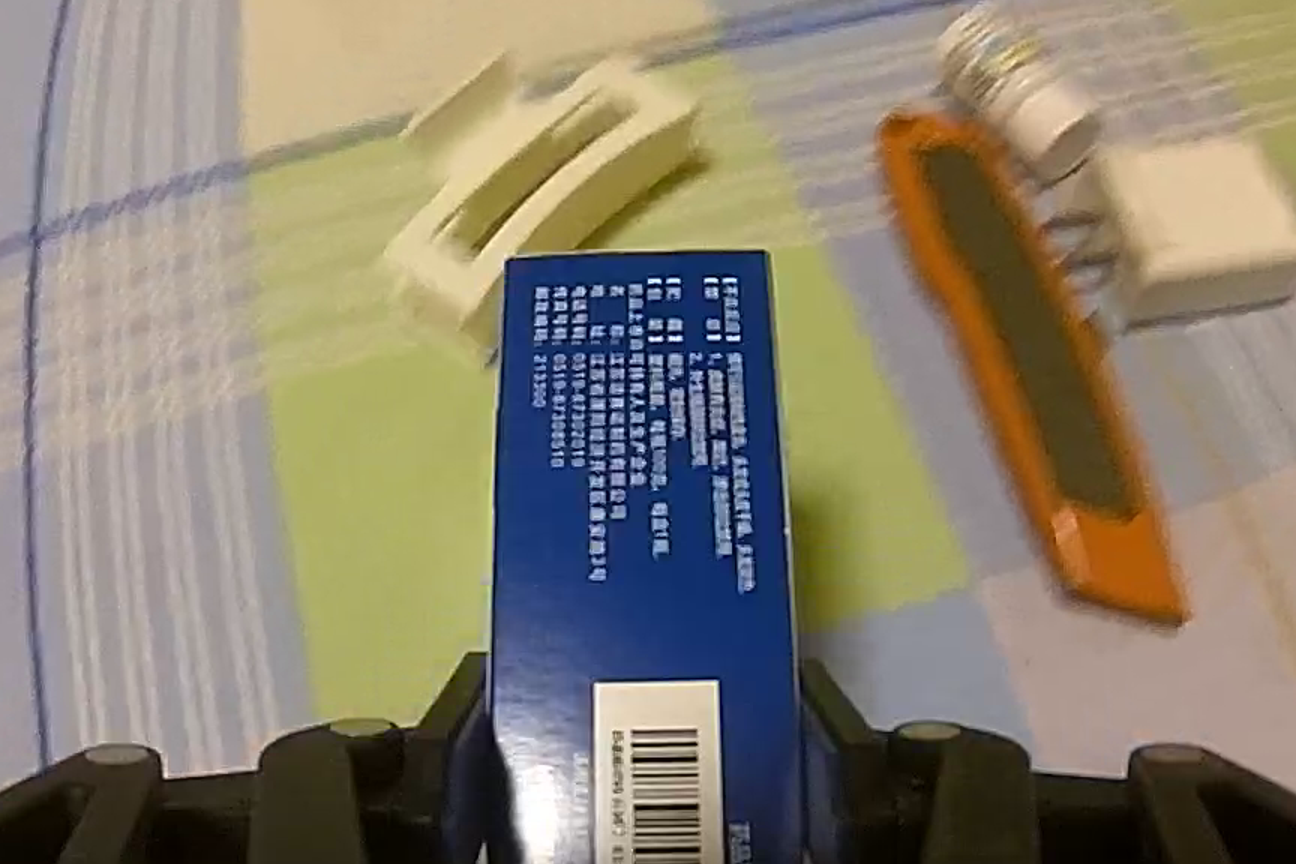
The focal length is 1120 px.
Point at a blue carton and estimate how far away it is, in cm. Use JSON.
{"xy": [642, 624], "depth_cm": 13.5}
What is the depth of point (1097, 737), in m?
0.216
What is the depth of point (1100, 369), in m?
0.237
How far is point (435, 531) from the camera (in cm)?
24.9
